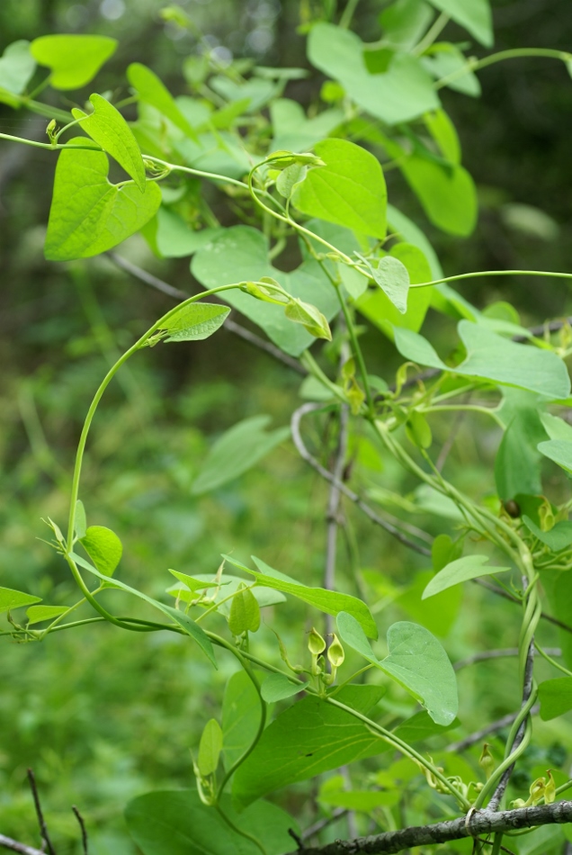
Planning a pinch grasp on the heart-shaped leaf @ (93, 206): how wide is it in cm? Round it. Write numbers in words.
five centimetres
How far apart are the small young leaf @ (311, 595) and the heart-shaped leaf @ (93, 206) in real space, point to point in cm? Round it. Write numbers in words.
twenty-one centimetres
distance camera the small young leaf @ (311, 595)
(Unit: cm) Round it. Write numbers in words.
forty centimetres
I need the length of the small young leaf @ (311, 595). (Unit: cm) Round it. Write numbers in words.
seven centimetres
